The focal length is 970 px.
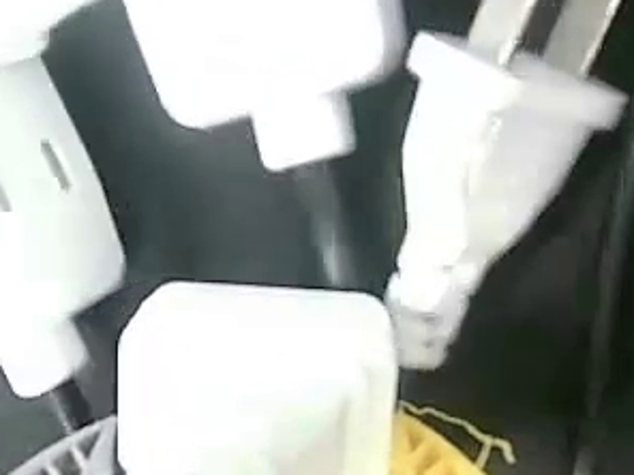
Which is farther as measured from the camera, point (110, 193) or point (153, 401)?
point (110, 193)

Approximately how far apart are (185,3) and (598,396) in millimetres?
70

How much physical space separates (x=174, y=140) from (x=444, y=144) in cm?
4.1

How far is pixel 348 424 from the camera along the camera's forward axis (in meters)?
0.105

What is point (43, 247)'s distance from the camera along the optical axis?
0.126 meters

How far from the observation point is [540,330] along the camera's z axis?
127 mm

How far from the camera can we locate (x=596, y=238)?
12.4cm

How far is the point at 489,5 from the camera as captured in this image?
11.6 cm

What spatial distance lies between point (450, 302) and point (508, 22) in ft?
0.108

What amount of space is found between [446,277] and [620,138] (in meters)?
0.027

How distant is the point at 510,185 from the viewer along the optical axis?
0.374 ft

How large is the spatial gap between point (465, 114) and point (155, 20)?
0.125 ft

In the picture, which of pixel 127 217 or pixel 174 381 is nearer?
pixel 174 381

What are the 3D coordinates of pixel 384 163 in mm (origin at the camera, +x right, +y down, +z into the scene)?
(9, -10, 130)

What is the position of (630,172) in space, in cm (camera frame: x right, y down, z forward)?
(3.7, -0.8, 12.2)

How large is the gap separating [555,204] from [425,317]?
2.1 centimetres

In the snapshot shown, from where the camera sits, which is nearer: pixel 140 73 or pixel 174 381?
pixel 174 381

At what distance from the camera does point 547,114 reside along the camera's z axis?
111 mm

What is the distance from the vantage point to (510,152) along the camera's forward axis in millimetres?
112

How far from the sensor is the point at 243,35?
115 mm

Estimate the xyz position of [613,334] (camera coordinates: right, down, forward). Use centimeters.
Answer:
(3.6, 1.2, 12.5)
